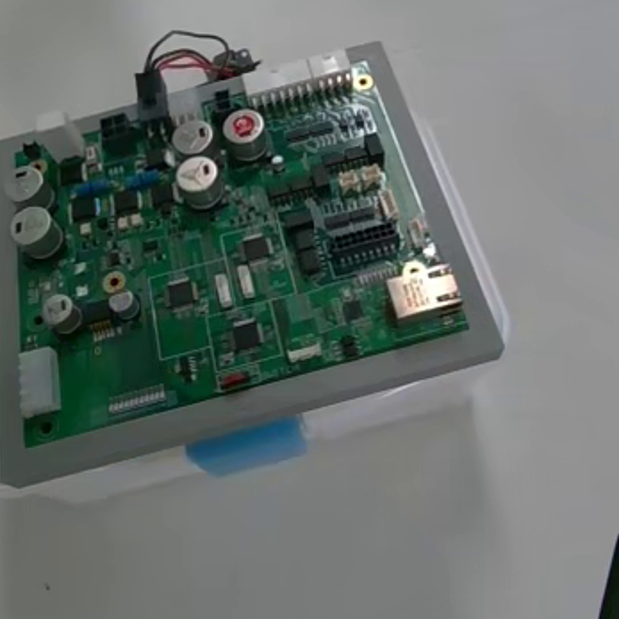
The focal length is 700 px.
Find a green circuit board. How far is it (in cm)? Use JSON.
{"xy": [305, 261], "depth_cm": 28.0}
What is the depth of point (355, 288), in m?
0.277
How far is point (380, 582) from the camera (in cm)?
35.1
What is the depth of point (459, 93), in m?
0.494
